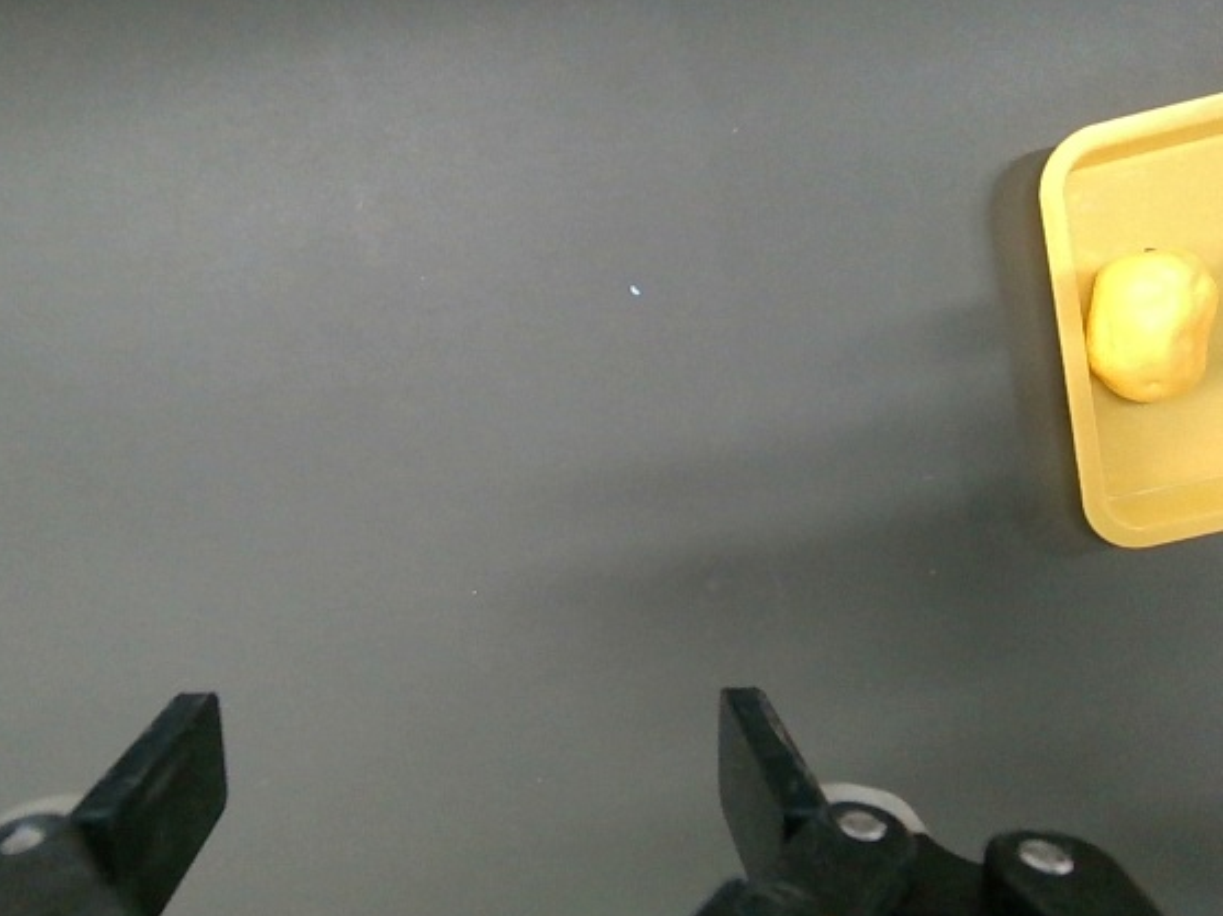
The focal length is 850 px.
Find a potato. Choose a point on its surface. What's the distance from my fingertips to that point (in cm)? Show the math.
Where the fingertips would meet: at (473, 746), depth: about 16.4 cm
Potato: at (1147, 321), depth: about 48.7 cm
Ahead = object depth - fingertip depth = 48.7 - 16.4 = 32.3 cm
Right of the fingertips: about 36.8 cm
Down from the fingertips: about -12.2 cm
Total distance = sqrt(ahead^2 + right^2 + down^2) = sqrt(32.3^2 + 36.8^2 + (-12.2)^2) = 50.5 cm
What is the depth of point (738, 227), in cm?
53.6
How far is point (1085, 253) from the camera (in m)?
0.528
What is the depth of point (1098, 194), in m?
0.522
